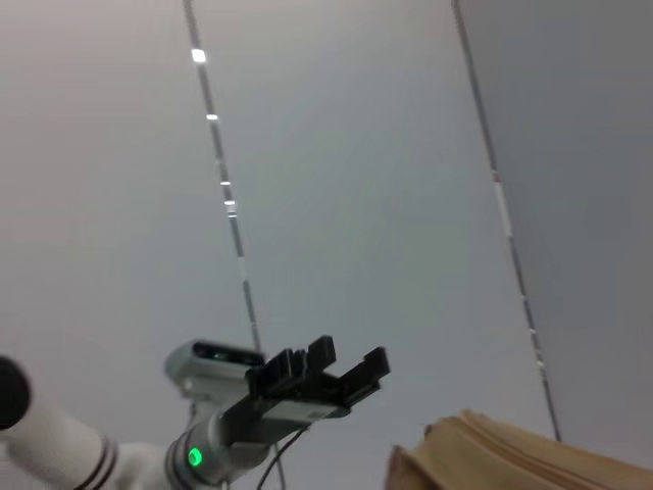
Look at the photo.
[request] Does the point at [60, 168] sit beyond the 200 cm mark from the camera? (yes/no)
[reply] No
[request] What's the distance from my viewpoint to the point at [210, 143]?
[reply] Approx. 88.3 cm
[request] How far is the point at [535, 135] from where the picture was taken?
[reply] Approx. 84.4 cm
[request] Tell me if the point at [583, 336] is beyond 150 cm from the camera. (yes/no)
[reply] No
[request] For this image, determine the depth of the point at [246, 39].
[reply] Approx. 91.1 cm
[request] The point at [240, 271] — depth?
[reply] Approx. 87.0 cm
